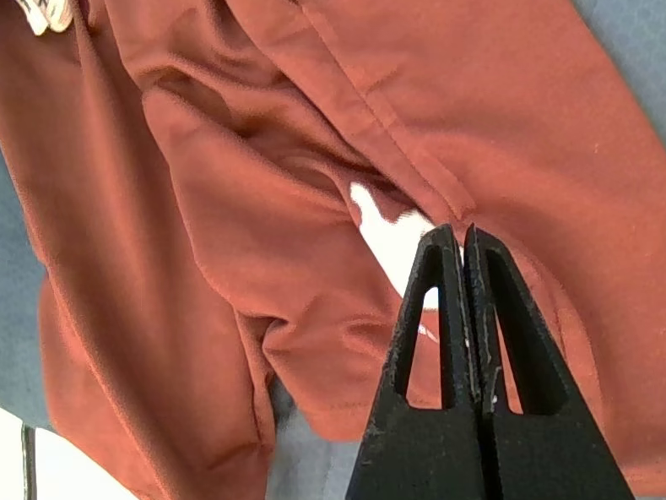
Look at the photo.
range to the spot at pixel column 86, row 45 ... 14.7 inches
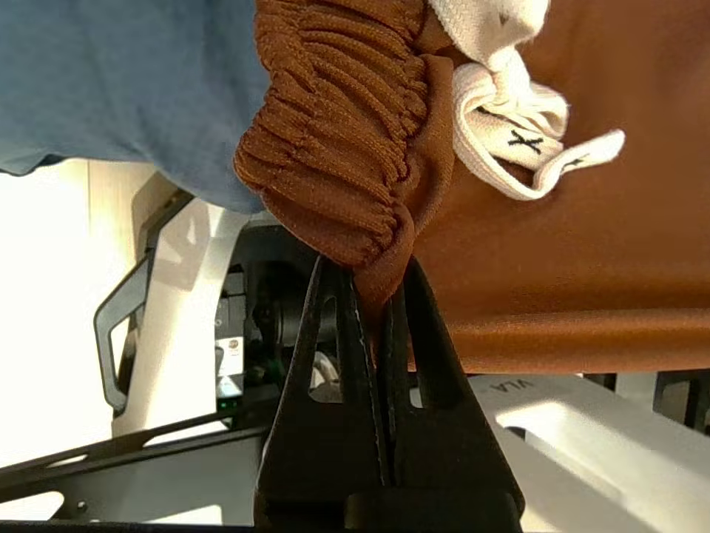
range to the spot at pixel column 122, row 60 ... 6.6 inches
